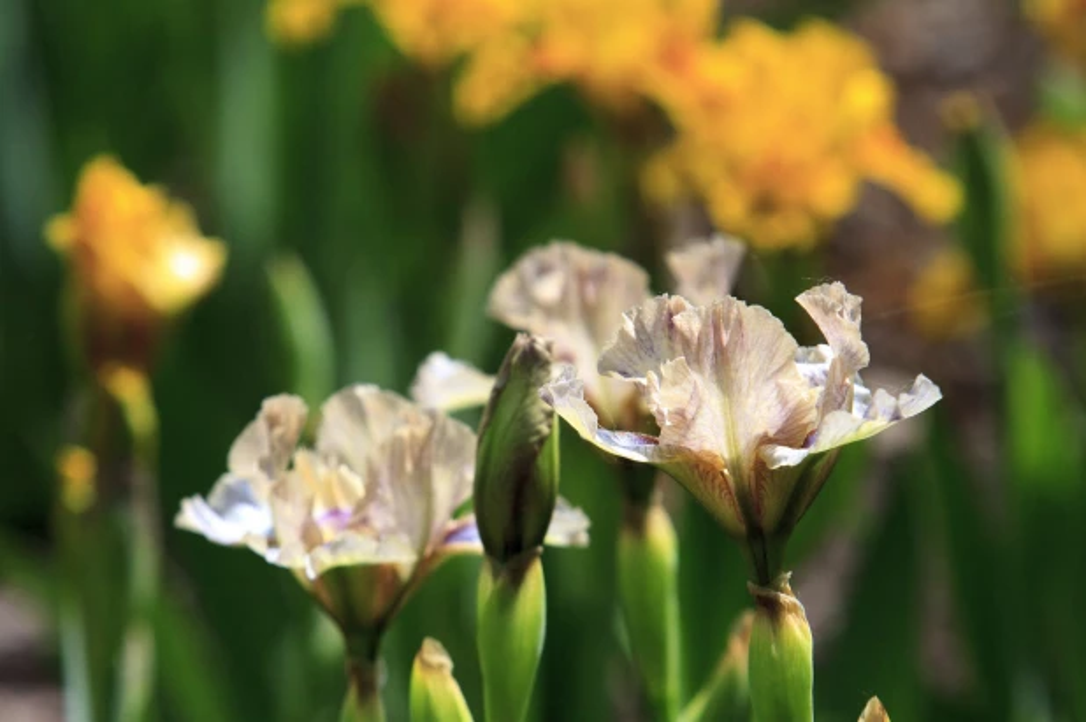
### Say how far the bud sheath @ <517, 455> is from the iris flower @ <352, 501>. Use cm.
5.2

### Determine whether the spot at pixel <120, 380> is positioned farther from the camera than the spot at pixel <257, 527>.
yes

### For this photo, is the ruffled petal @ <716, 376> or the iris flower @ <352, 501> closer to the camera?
ruffled petal

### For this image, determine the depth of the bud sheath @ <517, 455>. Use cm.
35.6

